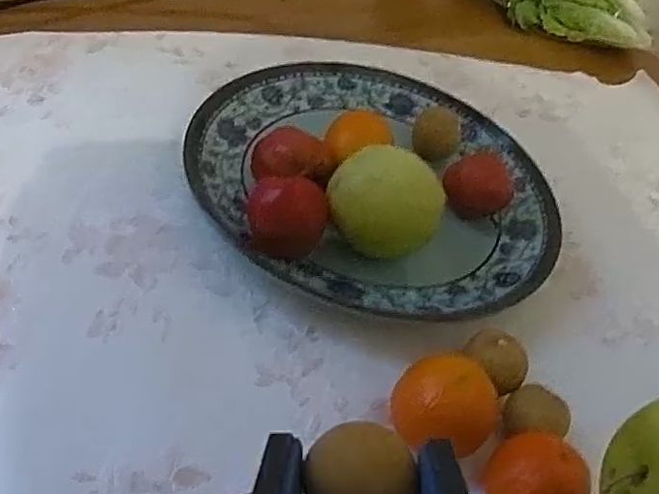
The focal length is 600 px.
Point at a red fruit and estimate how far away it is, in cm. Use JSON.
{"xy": [289, 210], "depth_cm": 21.3}
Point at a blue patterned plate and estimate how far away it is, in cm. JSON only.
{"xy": [477, 266], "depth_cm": 25.6}
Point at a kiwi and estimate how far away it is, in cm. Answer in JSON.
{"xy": [359, 468], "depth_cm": 11.1}
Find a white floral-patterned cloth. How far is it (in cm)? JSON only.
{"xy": [3, 367], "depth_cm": 17.7}
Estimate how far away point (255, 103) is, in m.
0.28
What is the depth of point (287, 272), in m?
0.22
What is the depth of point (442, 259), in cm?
25.5
